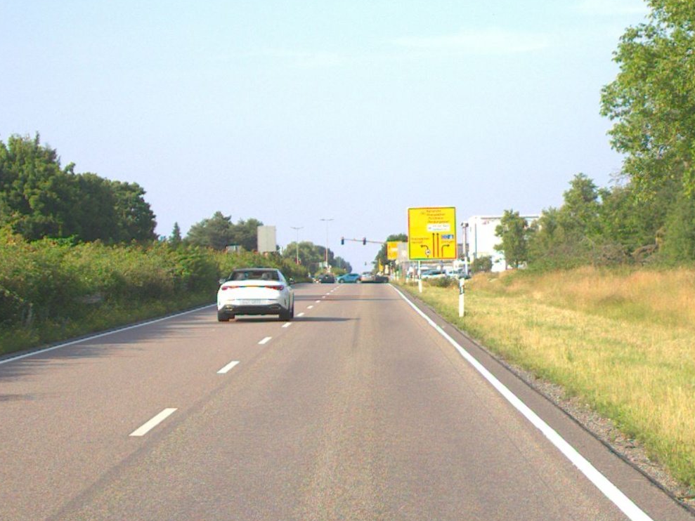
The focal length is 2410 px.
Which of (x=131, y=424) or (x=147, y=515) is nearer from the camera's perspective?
(x=147, y=515)

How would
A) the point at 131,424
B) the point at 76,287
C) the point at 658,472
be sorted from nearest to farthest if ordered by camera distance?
the point at 658,472, the point at 131,424, the point at 76,287

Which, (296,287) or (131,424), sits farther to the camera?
(296,287)

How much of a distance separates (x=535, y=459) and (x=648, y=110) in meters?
44.6

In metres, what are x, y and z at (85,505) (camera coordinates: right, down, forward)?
(-1.57, 1.47, 14.49)

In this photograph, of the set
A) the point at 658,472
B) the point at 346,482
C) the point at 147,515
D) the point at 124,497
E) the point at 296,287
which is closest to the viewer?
the point at 147,515

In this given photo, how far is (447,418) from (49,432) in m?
4.04

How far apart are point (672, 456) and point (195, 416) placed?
235 inches

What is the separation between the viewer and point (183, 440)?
2012cm

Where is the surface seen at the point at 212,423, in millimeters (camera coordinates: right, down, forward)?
(-1248, 1501, 22279)

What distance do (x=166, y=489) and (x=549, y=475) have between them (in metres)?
2.84

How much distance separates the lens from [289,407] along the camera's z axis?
24996mm

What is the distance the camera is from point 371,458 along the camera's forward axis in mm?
18644

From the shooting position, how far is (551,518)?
14219 mm

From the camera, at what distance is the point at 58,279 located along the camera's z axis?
159 ft

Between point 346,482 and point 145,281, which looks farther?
point 145,281

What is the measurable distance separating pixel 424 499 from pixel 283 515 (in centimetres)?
116

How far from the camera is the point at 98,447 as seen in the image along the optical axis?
63.4 ft

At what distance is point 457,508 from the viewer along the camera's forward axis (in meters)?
14.8

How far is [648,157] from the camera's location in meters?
64.1

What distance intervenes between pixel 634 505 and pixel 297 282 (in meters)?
46.1

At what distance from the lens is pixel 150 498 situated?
15.4 metres

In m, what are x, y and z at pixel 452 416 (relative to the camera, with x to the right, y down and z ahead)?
(1.03, 1.52, 23.71)
